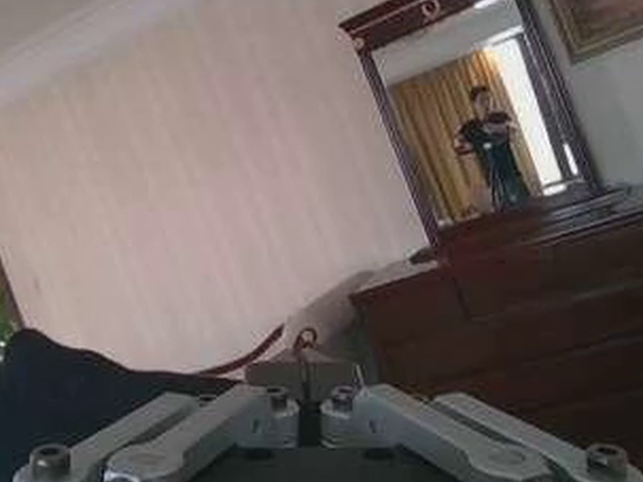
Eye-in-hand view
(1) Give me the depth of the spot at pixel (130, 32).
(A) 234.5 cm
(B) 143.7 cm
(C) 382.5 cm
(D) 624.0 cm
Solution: C
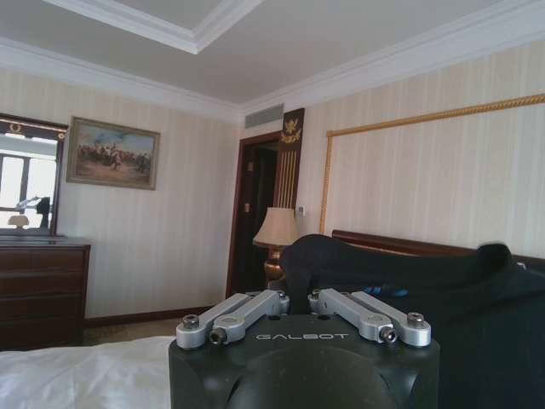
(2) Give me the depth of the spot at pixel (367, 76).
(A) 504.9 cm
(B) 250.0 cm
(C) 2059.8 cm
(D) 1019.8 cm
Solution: B
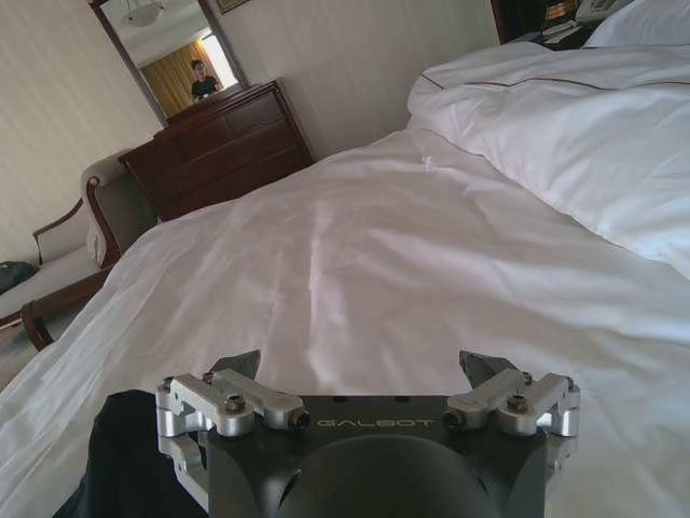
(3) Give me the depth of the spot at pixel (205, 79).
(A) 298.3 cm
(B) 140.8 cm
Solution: A
